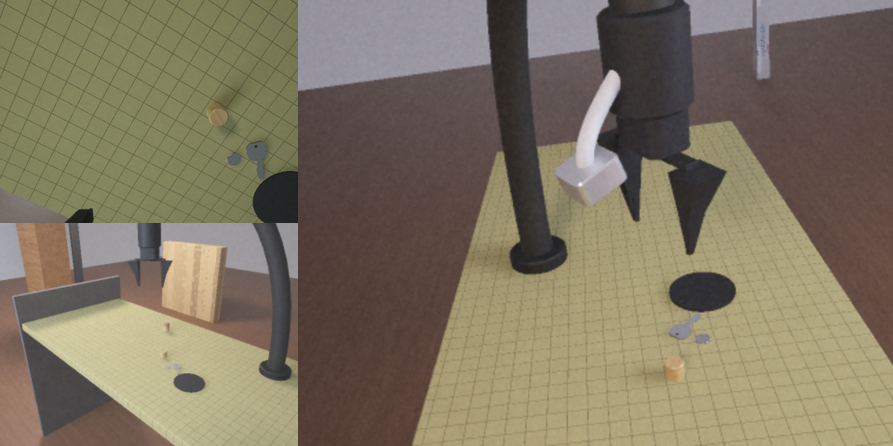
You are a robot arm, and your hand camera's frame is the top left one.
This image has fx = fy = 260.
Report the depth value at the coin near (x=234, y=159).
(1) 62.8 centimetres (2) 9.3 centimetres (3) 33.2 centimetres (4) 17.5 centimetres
(3) 33.2 centimetres

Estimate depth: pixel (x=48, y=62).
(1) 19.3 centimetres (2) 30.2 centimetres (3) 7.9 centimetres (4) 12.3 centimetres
(2) 30.2 centimetres

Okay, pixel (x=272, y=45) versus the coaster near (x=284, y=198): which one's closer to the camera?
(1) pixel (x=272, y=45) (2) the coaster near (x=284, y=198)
(1) pixel (x=272, y=45)

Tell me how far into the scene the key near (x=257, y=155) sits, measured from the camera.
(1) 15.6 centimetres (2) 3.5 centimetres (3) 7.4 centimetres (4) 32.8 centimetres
(4) 32.8 centimetres

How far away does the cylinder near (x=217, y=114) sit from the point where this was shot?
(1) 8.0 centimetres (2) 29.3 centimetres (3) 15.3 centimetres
(2) 29.3 centimetres

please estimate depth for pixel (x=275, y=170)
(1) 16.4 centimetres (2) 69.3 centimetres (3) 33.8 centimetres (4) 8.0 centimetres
(3) 33.8 centimetres

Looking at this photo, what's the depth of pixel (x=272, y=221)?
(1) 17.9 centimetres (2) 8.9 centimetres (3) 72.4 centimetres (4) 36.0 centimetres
(4) 36.0 centimetres

